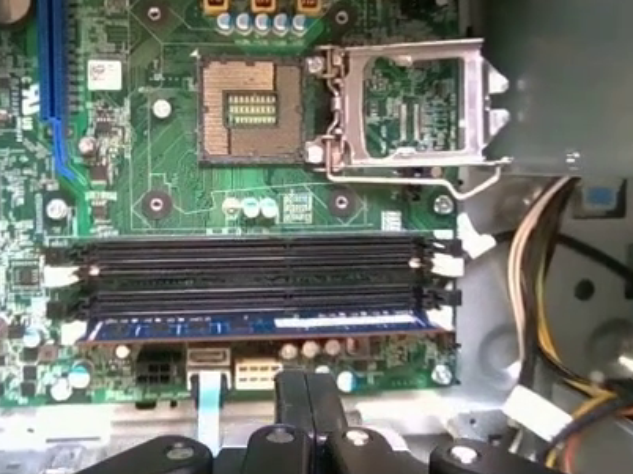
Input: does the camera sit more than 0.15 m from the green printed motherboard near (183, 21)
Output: Yes
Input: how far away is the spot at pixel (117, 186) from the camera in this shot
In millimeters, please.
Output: 240 mm
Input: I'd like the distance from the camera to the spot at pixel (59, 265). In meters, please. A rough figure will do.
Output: 0.22 m
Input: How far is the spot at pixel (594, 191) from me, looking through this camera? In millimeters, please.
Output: 286 mm
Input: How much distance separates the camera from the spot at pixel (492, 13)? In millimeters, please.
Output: 248 mm
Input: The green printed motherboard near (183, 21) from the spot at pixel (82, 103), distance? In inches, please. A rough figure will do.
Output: 2 in
